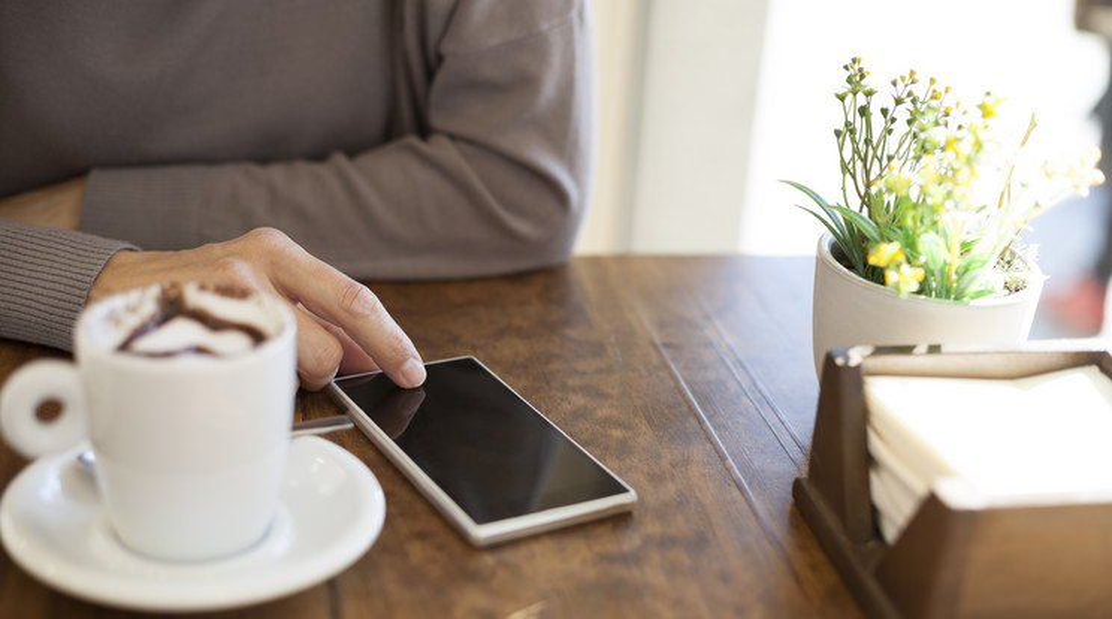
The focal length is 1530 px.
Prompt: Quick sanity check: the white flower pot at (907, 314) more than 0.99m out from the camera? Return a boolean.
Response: false

